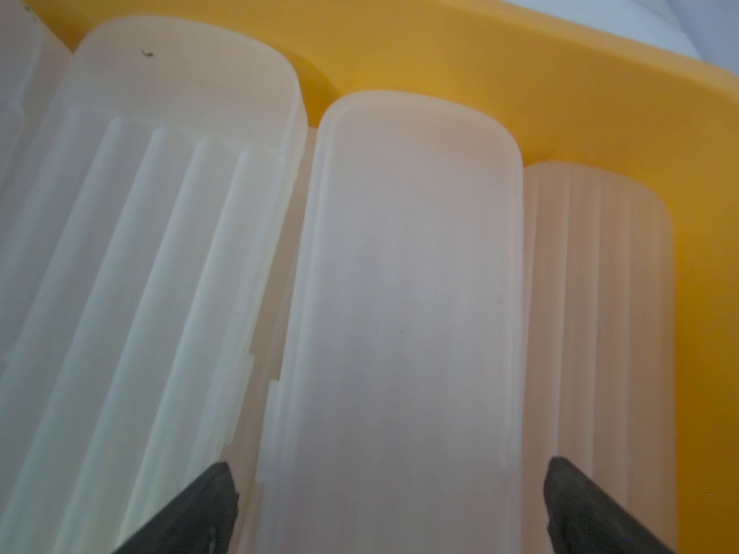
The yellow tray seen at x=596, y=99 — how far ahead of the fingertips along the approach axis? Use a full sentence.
Only counting the approach direction, the yellow tray seen at x=596, y=99 is forward of the fingertip plane by 0.081 m.

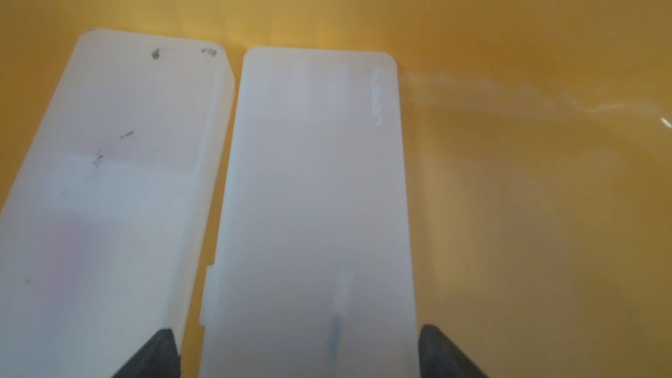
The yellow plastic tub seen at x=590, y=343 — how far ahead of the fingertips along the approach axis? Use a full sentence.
Only counting the approach direction, the yellow plastic tub seen at x=590, y=343 is forward of the fingertip plane by 0.017 m.

